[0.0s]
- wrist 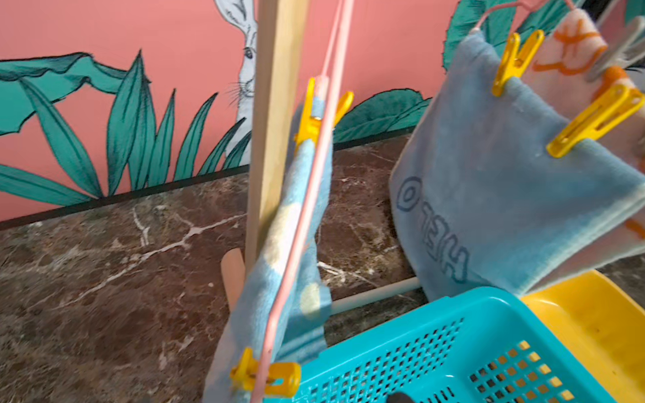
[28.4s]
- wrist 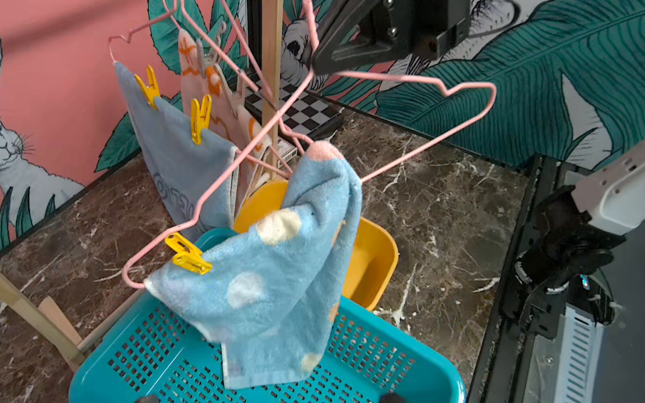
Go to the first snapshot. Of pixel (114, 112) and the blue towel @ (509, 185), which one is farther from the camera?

pixel (114, 112)

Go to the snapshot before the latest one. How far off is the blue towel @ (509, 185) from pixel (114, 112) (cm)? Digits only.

45.3

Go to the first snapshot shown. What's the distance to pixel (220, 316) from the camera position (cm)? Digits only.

37.8

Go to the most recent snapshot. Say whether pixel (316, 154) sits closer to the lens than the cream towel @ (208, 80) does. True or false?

True.

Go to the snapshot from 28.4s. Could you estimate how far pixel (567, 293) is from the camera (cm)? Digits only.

60.3

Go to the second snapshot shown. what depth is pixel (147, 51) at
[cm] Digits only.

66.9

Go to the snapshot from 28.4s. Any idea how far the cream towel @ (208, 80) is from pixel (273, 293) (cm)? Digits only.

28.8

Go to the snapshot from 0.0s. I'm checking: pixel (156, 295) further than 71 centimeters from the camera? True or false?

False.

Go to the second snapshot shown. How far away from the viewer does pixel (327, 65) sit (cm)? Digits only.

26.7

